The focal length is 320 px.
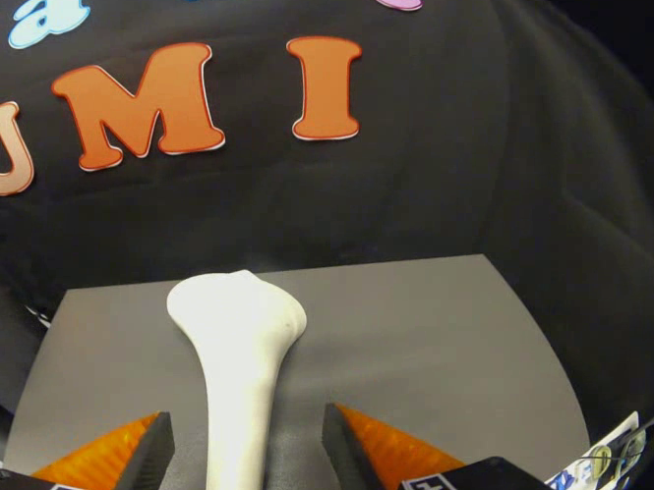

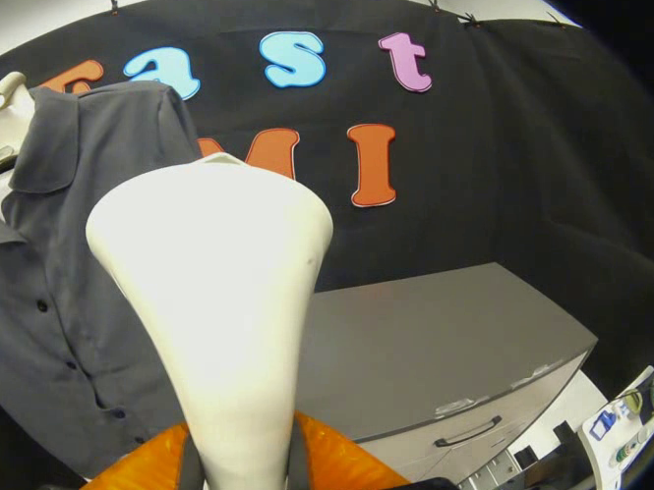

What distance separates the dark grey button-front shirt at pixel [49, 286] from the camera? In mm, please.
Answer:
262 millimeters
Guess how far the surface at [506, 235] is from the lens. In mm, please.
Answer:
1310 millimeters
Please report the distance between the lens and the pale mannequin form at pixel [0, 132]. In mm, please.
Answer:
214 millimeters
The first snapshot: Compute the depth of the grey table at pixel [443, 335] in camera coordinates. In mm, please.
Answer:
282 millimeters
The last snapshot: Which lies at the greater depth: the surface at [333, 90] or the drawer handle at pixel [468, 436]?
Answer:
The surface at [333, 90]
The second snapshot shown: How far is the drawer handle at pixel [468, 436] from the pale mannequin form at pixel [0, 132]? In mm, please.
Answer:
809 millimeters
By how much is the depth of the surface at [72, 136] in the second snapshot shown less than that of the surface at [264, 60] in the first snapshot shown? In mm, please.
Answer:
395 millimeters
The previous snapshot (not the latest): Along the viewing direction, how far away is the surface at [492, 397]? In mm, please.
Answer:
223 millimeters
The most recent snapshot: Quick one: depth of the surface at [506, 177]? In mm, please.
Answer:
1226 millimeters
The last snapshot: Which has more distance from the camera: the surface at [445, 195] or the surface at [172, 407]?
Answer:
The surface at [445, 195]
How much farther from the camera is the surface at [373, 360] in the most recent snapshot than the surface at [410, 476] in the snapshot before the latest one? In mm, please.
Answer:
330 millimeters
